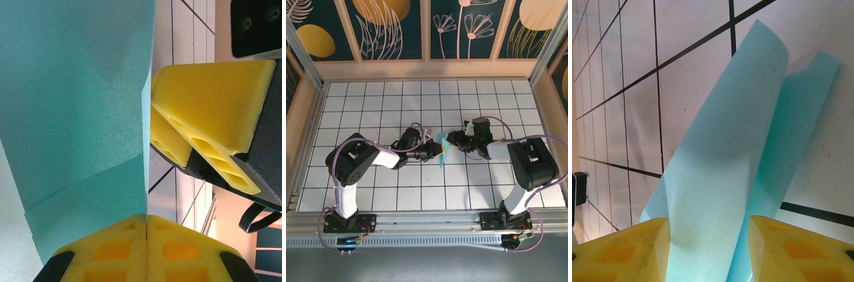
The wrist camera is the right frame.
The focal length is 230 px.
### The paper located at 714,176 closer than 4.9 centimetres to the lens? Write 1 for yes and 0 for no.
0

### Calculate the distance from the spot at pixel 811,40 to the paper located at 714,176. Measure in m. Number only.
0.069

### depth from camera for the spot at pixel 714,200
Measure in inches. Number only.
3.5

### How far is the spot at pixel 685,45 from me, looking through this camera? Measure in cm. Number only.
17.4

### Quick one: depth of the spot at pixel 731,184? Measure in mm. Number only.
87

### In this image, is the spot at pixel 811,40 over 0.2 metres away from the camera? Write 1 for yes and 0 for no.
0

